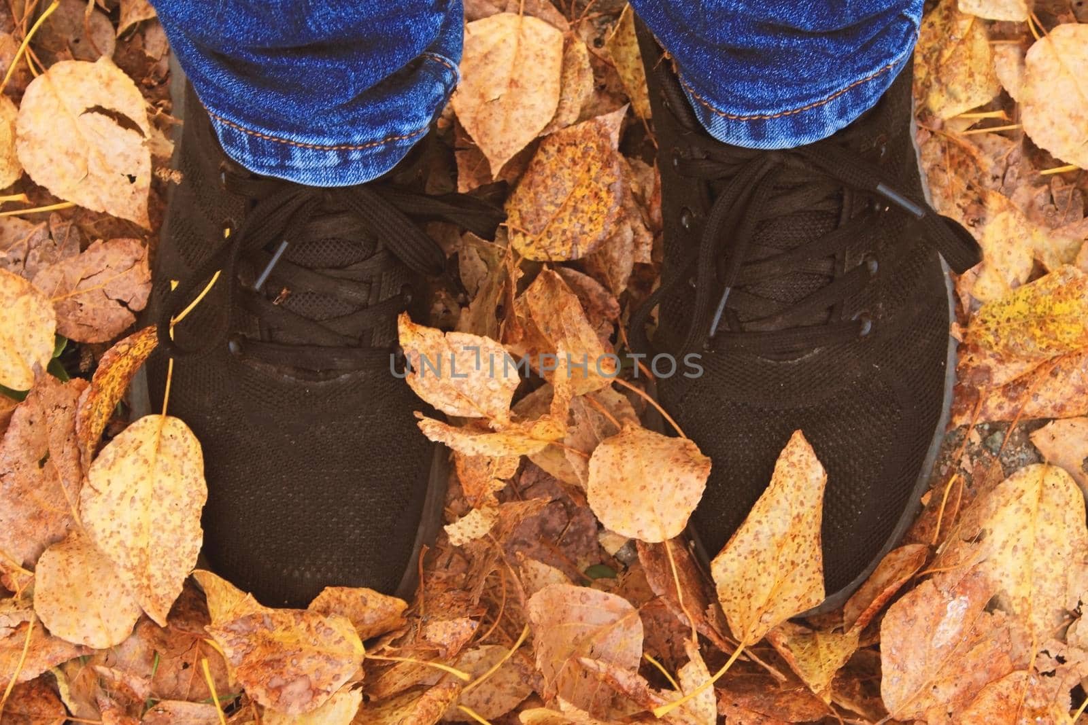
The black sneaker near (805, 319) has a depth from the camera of 20 inches.
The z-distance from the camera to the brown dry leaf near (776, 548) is 20 inches.
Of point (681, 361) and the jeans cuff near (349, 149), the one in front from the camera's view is the jeans cuff near (349, 149).
